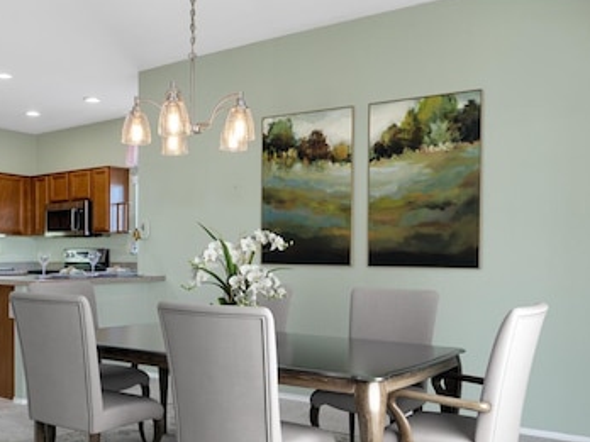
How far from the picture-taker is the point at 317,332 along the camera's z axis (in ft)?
15.6

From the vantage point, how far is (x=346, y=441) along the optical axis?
3824mm

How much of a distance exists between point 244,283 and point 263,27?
99.4 inches

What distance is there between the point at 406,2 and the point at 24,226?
5.47m

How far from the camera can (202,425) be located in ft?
7.48

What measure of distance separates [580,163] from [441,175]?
2.52 feet

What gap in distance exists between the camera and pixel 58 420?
8.82 feet

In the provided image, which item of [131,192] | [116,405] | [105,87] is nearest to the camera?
[116,405]

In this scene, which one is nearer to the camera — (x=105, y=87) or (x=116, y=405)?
(x=116, y=405)

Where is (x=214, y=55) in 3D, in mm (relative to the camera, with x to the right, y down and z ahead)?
(-660, -1338, 5340)

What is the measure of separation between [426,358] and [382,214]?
1941 mm

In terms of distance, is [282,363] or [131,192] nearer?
[282,363]

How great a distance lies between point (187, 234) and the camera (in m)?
5.39

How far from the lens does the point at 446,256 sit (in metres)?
4.33

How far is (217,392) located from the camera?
2.22 m

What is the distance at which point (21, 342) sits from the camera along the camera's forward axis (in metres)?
2.77

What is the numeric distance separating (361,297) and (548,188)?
53.7 inches

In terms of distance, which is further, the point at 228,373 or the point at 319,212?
the point at 319,212

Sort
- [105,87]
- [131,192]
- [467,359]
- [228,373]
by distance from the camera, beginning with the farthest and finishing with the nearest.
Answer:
[131,192] → [105,87] → [467,359] → [228,373]

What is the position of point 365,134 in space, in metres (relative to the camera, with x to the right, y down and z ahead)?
(0.47, -0.59, 4.66)

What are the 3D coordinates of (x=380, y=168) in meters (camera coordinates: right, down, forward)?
(0.56, -0.35, 4.57)

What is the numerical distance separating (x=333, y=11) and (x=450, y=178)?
4.51ft

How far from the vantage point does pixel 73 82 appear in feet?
19.3
